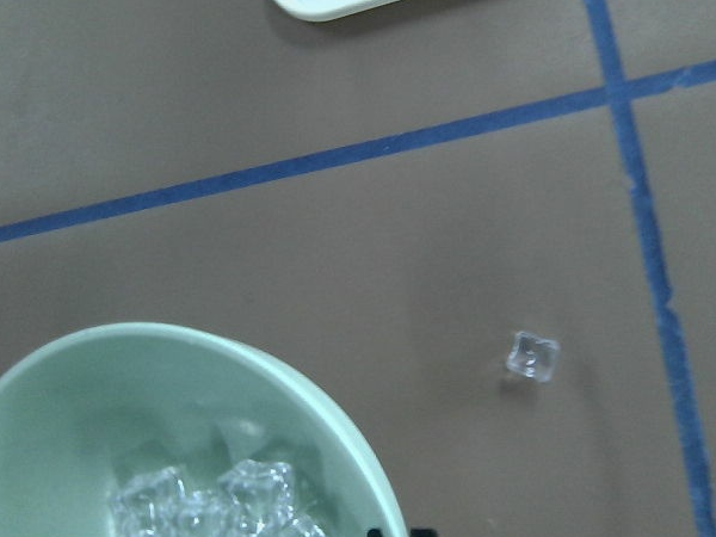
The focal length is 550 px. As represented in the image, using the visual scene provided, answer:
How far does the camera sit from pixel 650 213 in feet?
0.853

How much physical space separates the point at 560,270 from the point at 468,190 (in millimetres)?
60

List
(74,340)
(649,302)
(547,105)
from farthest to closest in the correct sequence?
(547,105), (649,302), (74,340)

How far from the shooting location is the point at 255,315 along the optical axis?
298 mm

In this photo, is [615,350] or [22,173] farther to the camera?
[22,173]

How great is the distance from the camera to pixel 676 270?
0.837 ft

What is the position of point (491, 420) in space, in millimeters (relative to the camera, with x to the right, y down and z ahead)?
(64, 73, 265)

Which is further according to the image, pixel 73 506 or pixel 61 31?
pixel 61 31

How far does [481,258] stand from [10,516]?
8.57 inches

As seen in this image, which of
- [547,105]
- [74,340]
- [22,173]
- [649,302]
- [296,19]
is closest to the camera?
[74,340]

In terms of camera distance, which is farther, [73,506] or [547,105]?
[547,105]

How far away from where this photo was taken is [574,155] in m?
0.271

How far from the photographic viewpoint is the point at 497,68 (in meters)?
0.284

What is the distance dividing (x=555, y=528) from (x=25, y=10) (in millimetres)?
435

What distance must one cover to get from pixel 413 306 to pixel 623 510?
0.432 feet

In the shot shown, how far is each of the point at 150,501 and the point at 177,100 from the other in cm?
22.6

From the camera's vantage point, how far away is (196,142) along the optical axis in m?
0.318

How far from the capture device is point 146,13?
33.6 centimetres

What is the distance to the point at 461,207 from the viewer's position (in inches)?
11.03

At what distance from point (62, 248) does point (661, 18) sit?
34.9cm

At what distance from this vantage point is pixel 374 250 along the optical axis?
0.288 m

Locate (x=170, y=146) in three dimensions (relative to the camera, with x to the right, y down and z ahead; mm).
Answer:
(-110, -72, 322)

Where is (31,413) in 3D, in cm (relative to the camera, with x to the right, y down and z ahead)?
(-10.7, 4.8, 18.1)
